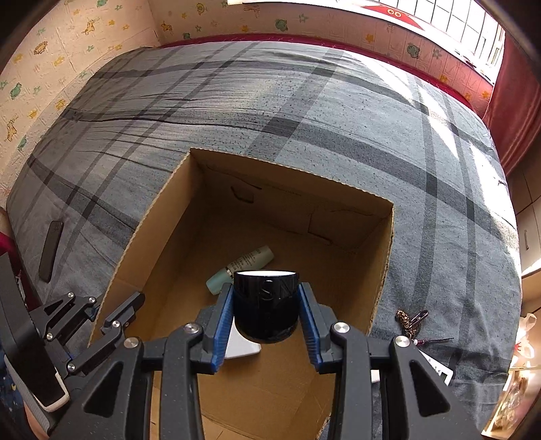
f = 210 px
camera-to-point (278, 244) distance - 267 mm
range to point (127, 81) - 568 mm
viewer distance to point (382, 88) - 406 mm
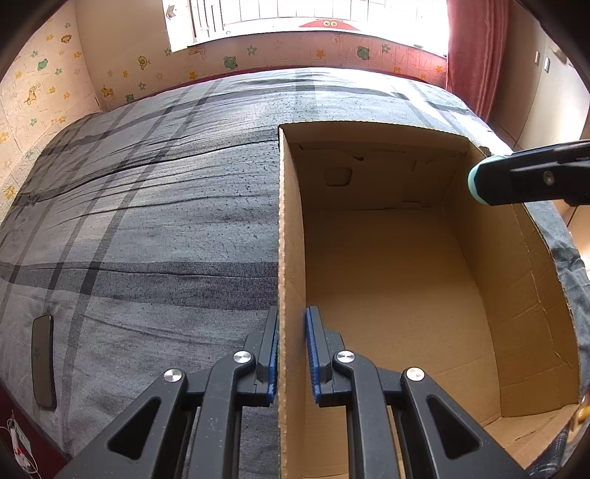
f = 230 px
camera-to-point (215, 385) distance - 63 mm
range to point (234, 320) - 200 mm
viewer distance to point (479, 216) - 184 mm
